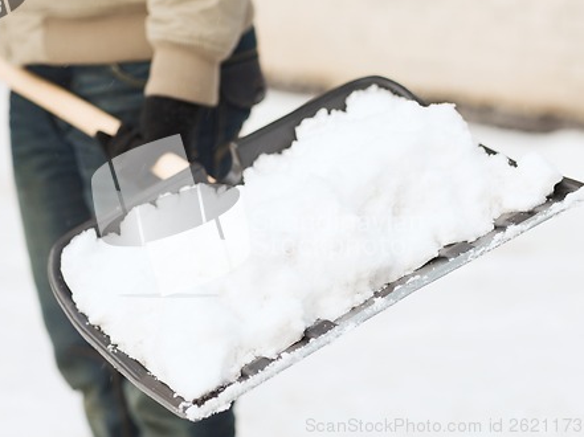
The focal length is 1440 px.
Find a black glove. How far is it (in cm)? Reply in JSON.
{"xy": [158, 126], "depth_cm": 179.2}
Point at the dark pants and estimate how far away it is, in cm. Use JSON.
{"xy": [69, 207], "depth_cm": 196.2}
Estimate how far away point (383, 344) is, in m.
2.298
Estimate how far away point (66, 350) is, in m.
1.972
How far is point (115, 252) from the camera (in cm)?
162.1
